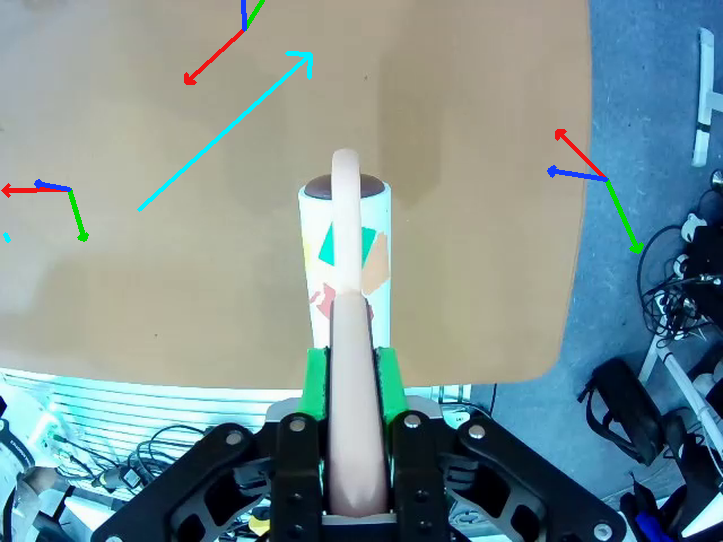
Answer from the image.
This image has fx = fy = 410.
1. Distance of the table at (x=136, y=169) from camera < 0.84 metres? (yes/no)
yes
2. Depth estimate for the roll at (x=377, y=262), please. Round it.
0.20 metres or so.
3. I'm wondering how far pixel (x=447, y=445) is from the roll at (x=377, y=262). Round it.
It comes to 0.11 metres.
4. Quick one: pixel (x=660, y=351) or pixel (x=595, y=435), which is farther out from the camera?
Pixel (x=595, y=435) lies farther out.
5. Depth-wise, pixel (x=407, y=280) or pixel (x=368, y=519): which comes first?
Pixel (x=368, y=519) is in front.
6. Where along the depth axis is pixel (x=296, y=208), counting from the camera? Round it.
0.36 metres, roughly.
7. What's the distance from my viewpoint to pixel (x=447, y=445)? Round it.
Pixel (x=447, y=445) sits about 0.10 metres away.
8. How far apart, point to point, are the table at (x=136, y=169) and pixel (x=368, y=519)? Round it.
~0.38 metres
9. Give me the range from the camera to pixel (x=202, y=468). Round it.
Approximately 0.09 metres.
